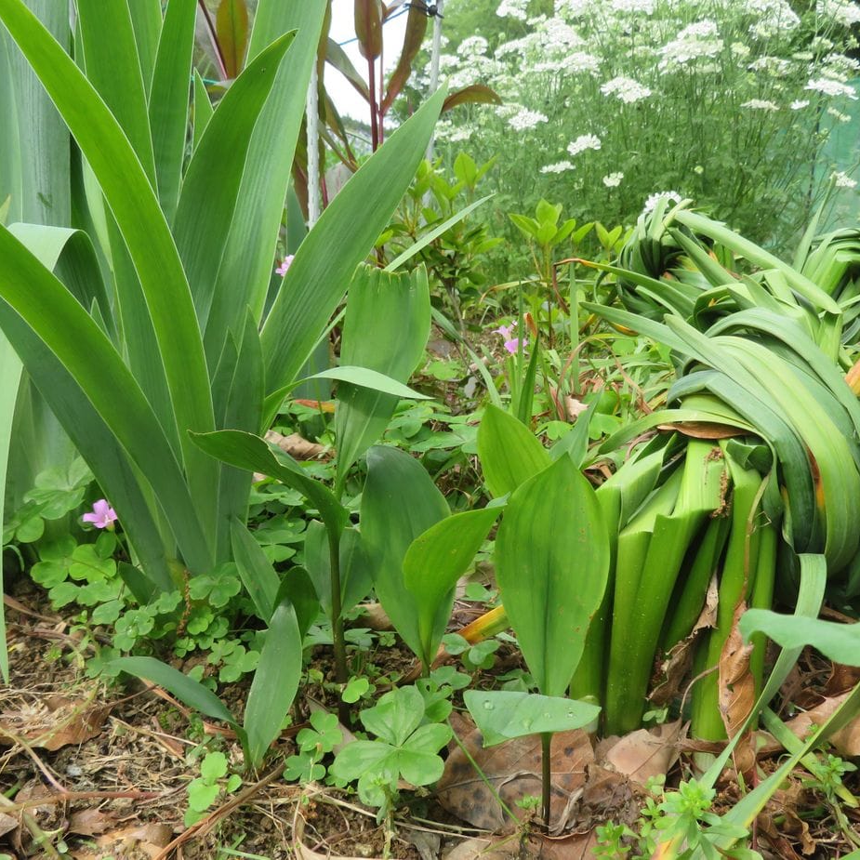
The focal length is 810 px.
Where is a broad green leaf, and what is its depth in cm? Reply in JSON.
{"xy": [338, 246], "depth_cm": 57.1}
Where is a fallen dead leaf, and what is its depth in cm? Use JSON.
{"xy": [736, 690], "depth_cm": 42.0}
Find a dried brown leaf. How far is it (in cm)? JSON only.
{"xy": [513, 776], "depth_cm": 48.2}
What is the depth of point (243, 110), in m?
0.502
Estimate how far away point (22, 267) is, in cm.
43.4
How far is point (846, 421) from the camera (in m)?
0.419
